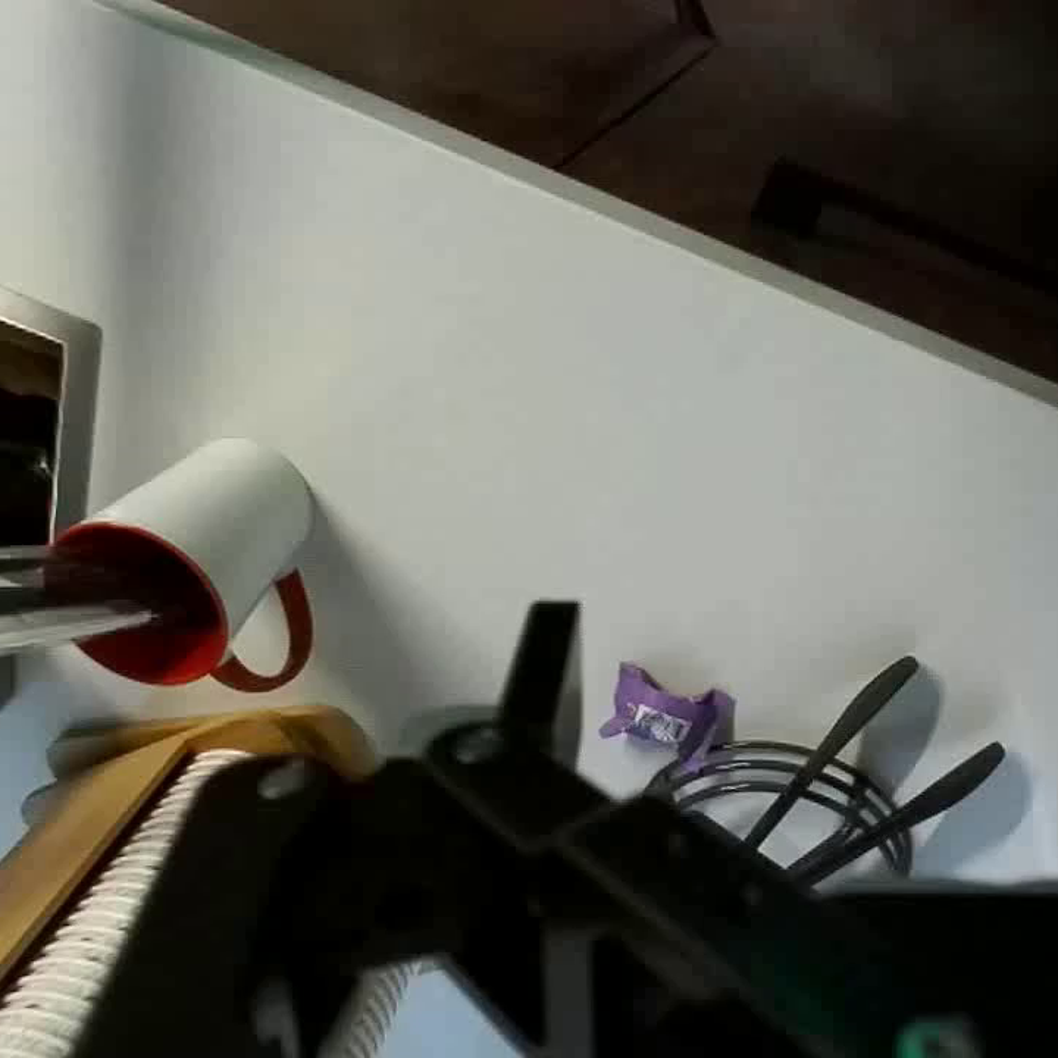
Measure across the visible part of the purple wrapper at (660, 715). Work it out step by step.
True span: about 6.3 cm
Endpoints: (615, 701), (723, 735)
Span in the image = sqrt((723 - 615)^2 + (735 - 701)^2) = 113 px
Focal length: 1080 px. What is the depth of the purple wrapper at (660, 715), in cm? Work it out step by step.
Depth = focal length * true span / span in the image = 1080 * 6.3 / 113 = 60.2 cm
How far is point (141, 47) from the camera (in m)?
0.480
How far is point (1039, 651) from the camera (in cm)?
55.6
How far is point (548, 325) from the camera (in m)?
0.512
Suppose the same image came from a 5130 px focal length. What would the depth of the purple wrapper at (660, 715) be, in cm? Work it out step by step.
Depth = focal length * true span / span in the image = 5130 * 6.3 / 113 = 286.0 cm
